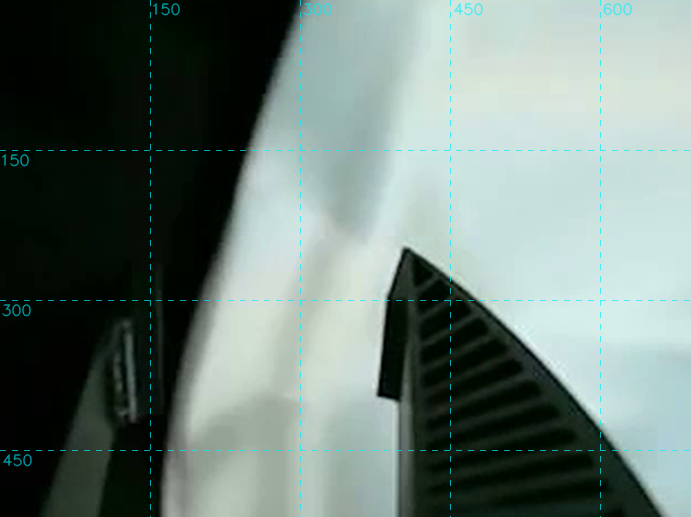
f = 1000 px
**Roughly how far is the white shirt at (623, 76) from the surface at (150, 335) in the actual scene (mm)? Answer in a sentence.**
Measured in 3D, the distance from the white shirt at (623, 76) to the surface at (150, 335) is 81mm.

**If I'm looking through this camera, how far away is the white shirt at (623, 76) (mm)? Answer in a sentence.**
The range from the camera to the white shirt at (623, 76) is 155mm.

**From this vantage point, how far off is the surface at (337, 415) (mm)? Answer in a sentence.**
In this image, the depth of the surface at (337, 415) is roughly 160mm.

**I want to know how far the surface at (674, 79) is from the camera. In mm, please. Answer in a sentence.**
The surface at (674, 79) sits 156mm from the camera.

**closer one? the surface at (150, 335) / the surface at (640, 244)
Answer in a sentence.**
The surface at (150, 335) and the surface at (640, 244) differ in depth, and the closer of them is the surface at (150, 335).

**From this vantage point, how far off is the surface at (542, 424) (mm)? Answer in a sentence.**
Relative to the camera, the surface at (542, 424) sits at a depth of 103mm.

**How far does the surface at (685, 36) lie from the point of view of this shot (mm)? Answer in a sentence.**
The surface at (685, 36) lies at roughly 155mm from the camera.

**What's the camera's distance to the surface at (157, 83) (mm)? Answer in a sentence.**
The surface at (157, 83) lies at roughly 153mm from the camera.

